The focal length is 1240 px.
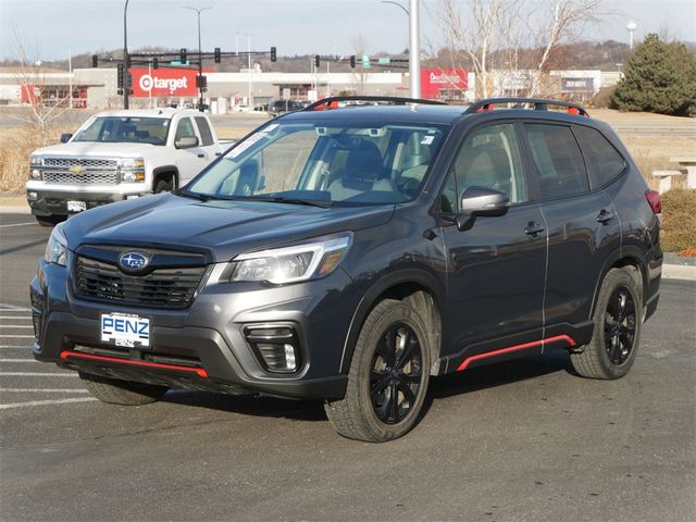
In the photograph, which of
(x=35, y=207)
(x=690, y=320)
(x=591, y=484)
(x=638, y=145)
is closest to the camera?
(x=591, y=484)

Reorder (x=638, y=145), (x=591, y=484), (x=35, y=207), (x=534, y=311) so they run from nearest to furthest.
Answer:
(x=591, y=484) < (x=534, y=311) < (x=35, y=207) < (x=638, y=145)

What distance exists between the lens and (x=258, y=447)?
21.8 feet

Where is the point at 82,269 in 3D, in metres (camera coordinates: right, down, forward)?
(-1.41, 0.04, 6.59)

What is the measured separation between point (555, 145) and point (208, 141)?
1457cm

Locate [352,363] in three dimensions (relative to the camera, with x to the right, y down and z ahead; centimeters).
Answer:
(3, 54, 646)

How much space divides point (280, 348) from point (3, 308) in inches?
246

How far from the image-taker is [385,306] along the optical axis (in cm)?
663

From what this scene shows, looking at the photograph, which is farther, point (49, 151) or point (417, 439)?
point (49, 151)

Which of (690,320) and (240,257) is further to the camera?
(690,320)

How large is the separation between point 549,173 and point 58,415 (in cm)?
349

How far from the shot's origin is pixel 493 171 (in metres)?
7.70

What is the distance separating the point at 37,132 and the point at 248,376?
25.0m

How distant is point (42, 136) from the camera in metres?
29.9

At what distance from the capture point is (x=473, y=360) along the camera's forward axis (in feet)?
24.3

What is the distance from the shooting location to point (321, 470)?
6199mm

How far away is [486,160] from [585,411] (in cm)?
170

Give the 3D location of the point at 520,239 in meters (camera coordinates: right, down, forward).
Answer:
(1.06, -0.13, 7.60)

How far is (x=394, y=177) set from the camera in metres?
7.27

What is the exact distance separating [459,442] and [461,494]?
1.05 m

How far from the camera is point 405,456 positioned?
654 centimetres

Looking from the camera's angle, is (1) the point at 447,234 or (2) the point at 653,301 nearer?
(1) the point at 447,234

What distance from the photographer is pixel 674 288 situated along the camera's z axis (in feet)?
46.4
